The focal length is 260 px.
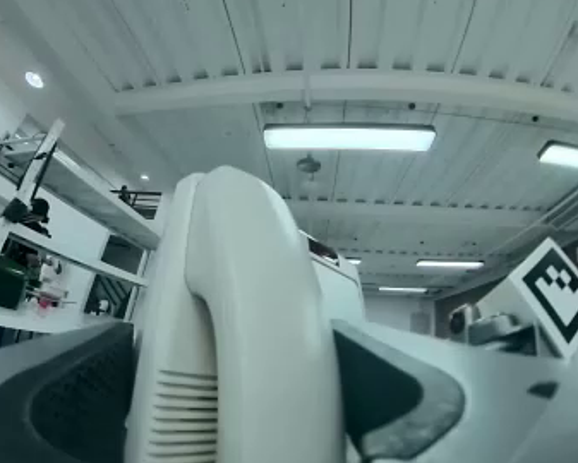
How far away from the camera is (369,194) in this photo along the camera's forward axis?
311.9cm

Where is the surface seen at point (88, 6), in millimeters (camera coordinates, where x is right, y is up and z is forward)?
(-1263, 1495, 967)

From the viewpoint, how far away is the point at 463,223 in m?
3.315

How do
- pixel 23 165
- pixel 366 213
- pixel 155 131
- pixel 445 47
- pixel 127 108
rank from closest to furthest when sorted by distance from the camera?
pixel 23 165
pixel 445 47
pixel 127 108
pixel 155 131
pixel 366 213

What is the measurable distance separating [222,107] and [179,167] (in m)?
1.288

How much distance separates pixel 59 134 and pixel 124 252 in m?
5.615

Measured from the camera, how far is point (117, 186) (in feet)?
19.805

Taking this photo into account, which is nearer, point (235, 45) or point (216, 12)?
point (216, 12)

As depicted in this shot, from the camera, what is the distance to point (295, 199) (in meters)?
3.402

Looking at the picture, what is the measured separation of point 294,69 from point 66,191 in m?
1.848

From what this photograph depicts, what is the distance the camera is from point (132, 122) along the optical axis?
2013 millimetres

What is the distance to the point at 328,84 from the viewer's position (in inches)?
59.75

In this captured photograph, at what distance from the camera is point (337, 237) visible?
4.552 meters

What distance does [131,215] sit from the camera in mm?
1592

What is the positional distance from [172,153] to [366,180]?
2.221 metres

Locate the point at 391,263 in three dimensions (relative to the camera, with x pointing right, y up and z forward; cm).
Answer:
(209.0, -66.2, 531.9)

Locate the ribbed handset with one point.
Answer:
(234, 405)

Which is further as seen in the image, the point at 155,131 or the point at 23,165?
the point at 155,131
